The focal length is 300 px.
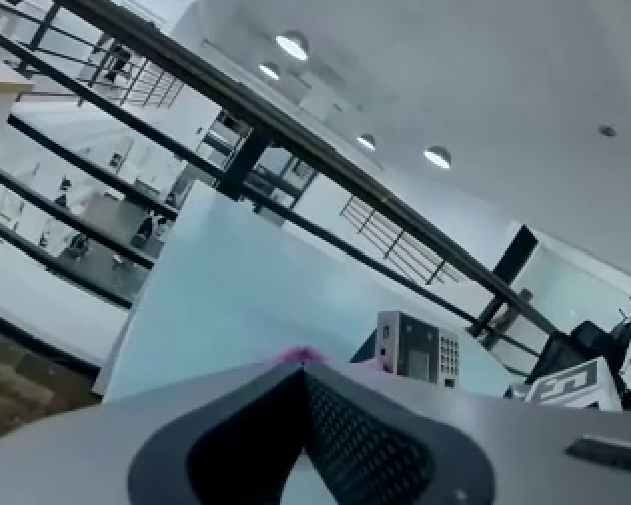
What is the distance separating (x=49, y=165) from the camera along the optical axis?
8.840 ft

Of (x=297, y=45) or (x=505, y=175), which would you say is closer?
(x=297, y=45)

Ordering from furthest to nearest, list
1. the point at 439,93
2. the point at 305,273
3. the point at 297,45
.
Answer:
the point at 439,93 → the point at 297,45 → the point at 305,273

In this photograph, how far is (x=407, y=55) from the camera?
3613 millimetres

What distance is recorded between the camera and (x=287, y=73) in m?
5.72

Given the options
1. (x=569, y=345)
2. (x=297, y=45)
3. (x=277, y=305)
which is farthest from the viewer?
(x=297, y=45)

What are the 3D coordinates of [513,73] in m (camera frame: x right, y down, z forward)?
(2.408, -2.053, 2.819)

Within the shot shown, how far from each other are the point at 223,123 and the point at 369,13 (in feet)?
16.49

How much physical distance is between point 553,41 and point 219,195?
362.1 centimetres

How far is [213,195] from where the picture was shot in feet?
2.29

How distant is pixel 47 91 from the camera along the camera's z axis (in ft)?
6.21

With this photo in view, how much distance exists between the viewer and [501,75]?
116.89 inches

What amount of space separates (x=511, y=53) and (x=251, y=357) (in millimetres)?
3998

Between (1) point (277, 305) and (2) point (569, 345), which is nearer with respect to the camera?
(1) point (277, 305)

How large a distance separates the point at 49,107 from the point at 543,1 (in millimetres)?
4803

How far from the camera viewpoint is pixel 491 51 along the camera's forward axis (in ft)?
9.02

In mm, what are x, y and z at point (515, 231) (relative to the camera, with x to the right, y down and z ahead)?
(3555, -277, 4816)

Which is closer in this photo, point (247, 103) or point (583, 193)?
point (247, 103)

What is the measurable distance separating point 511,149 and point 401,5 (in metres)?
2.67

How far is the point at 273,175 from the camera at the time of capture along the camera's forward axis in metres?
7.73

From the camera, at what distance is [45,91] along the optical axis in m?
1.87

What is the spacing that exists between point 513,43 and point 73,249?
649.8 cm

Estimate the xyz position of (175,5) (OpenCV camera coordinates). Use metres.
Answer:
(-2.318, -3.959, 3.613)
